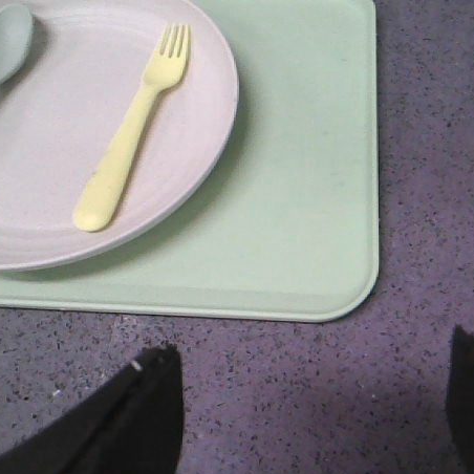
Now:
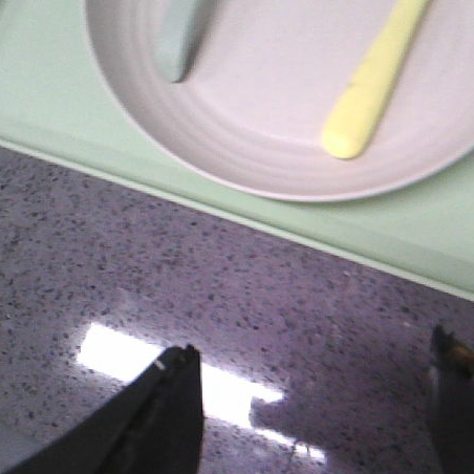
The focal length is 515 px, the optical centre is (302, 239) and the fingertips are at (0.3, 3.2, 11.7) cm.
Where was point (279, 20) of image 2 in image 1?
[33, 138]
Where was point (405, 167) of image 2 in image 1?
[141, 223]
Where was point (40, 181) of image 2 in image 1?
out of view
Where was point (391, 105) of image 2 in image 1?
[132, 184]
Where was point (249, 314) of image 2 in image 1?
[19, 387]
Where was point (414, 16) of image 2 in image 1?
[144, 115]
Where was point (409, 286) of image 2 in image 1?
[166, 322]
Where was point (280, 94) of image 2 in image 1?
[36, 193]
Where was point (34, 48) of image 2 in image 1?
out of view
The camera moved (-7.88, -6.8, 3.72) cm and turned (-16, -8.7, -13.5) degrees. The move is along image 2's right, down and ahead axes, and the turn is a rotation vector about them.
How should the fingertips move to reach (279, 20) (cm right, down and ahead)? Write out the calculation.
In image 1: (33, 138)
Lens distortion: small
With the camera's turn undone = (33, 138) rotated by (16, 8.7, 13.5) degrees = (150, -68)
Disparity in x = 150 - 279 = -129 px
Pixels from centre = 150 - 302 = -152 px
Depth = (focal length * move right - pixels from centre * move ahead) / disparity = (515 * (-7.88) - (-152) * 3.72) / (-129) = (-4058.2 - (-565.44)) / (-129) = -3492.76 / (-129) = 27.1 cm
Right of the camera = (x - centre x) * depth / focal length = (279 - 302) * 27.1 / 515 = -1.2 cm
Down from the camera = (y - centre y) * depth / focal length = (20 - 239) * 27.1 / 515 = -11.5 cm
From the fingertips = (right, down, depth) - fingertips = (-1.2, -11.5, 27.1) - (0.3, 3.2, 11.7) = (-1.5, -14.7, 15.4) cm
Between the fingers? no
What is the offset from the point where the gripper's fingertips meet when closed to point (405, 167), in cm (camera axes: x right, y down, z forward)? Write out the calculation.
In image 1: (141, 223)
Lens distortion: small
With the camera's turn undone = (141, 223) rotated by (16, 8.7, 13.5) degrees = (242, 48)
Disparity in x = 242 - 405 = -163 px
Pixels from centre = 242 - 302 = -60 px
Depth = (focal length * move right - pixels from centre * move ahead) / disparity = (515 * (-7.88) - (-60) * 3.72) / (-163) = (-4058.2 - (-223.2)) / (-163) = -3835 / (-163) = 23.5 cm
Right of the camera = (x - centre x) * depth / focal length = (405 - 302) * 23.5 / 515 = 4.7 cm
Down from the camera = (y - centre y) * depth / focal length = (167 - 239) * 23.5 / 515 = -3.3 cm
From the fingertips = (right, down, depth) - fingertips = (4.7, -3.3, 23.5) - (0.3, 3.2, 11.7) = (4.4, -6.5, 11.8) cm
Between the fingers? no
